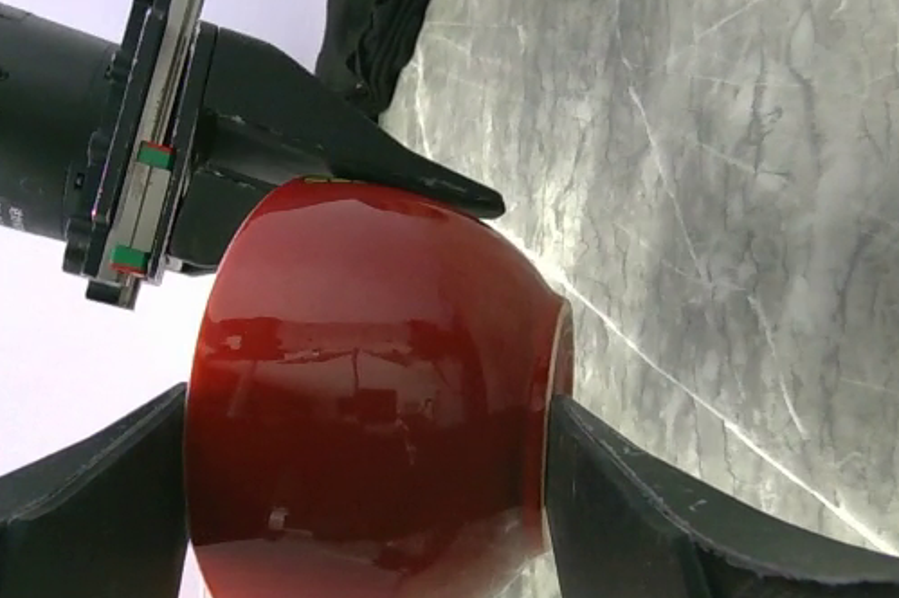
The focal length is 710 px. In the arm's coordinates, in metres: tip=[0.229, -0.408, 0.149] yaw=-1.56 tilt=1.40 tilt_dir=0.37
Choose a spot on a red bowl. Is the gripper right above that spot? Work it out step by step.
Red bowl: pixel (384, 348)
Where the gripper would land: (794, 442)
Gap right in the picture ~ 0.027 m (measured in the arm's xy plane; from this camera angle, the point appears left of the landing spot)
Gap up in the picture ~ 0.005 m
Picture right, in the arm's axes = (cos(yaw), sin(yaw)) = (cos(-1.56), sin(-1.56)) = (0.011, -1.000)
Picture up, in the arm's axes = (-sin(yaw), cos(yaw)) = (1.000, 0.011)
Move = gap right * picture right + gap up * picture up = 0.027 * (0.011, -1.000) + 0.005 * (1.000, 0.011) = (0.005, -0.027) m
New position = tip + move = (0.229, -0.408) + (0.005, -0.027) = (0.234, -0.435) m
Distance to move = sqrt(0.005**2 + (-0.027)**2) = 0.027 m
Lined up (within 0.02 m)? 0.027 >= 0.02, so no
